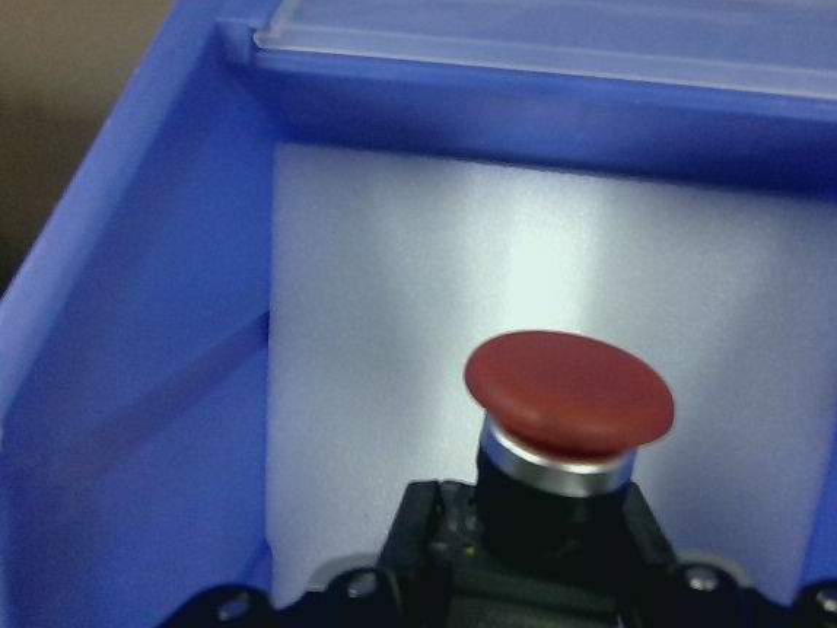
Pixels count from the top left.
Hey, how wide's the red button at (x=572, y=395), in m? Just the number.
0.041
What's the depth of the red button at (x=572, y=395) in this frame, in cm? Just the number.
13.1
